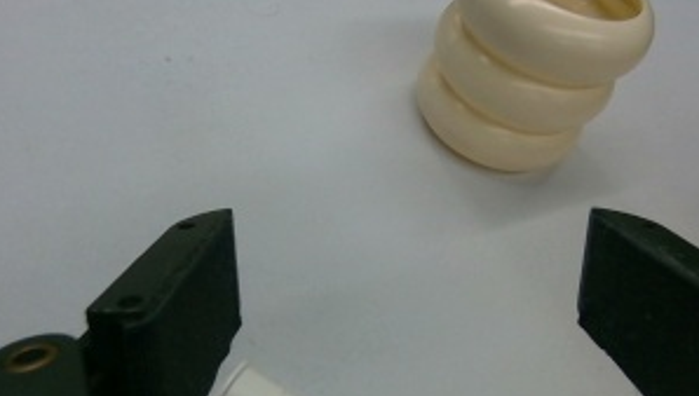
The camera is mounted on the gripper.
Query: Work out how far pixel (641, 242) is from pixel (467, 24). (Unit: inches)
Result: 7.7
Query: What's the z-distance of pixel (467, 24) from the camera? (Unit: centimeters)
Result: 25.2
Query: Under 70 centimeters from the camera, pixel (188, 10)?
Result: yep
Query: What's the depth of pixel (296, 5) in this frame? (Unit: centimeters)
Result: 36.8
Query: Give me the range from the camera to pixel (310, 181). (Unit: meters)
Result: 0.273
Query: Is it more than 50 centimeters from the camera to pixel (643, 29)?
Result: nope
